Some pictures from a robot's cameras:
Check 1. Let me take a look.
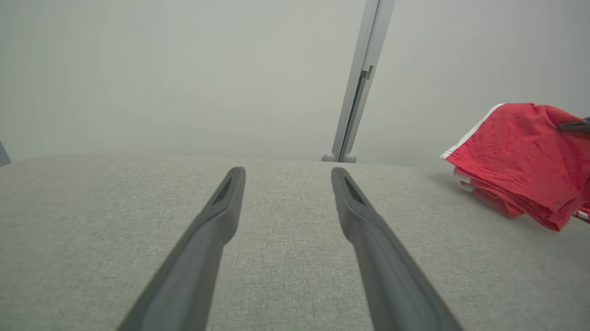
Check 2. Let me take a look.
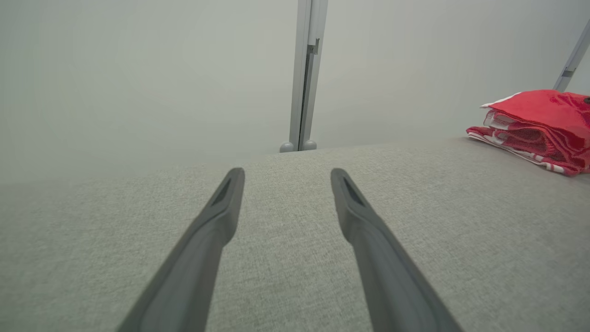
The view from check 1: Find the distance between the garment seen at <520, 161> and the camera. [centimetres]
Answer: 29.0 cm from the camera.
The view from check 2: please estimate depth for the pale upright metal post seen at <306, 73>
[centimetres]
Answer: The pale upright metal post seen at <306, 73> sits about 57.5 cm away.
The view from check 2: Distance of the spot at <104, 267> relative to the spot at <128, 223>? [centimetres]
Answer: 4.4 cm or so.
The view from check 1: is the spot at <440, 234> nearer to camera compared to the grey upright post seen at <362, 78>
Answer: Yep.
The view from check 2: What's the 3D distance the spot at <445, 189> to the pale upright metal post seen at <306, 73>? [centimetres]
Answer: It's about 43.3 cm.
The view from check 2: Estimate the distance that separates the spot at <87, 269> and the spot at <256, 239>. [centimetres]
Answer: ~11.7 cm
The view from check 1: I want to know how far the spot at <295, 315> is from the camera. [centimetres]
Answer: Maybe 16.0 cm.
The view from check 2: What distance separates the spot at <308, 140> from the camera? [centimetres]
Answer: That's 65.0 cm.
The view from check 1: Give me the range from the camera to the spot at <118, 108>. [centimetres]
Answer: The spot at <118, 108> sits about 57.9 cm away.
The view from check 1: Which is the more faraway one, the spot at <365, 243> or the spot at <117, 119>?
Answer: The spot at <117, 119>, by depth.
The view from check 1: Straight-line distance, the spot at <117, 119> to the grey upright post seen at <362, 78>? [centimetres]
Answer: Straight line: 67.0 cm.
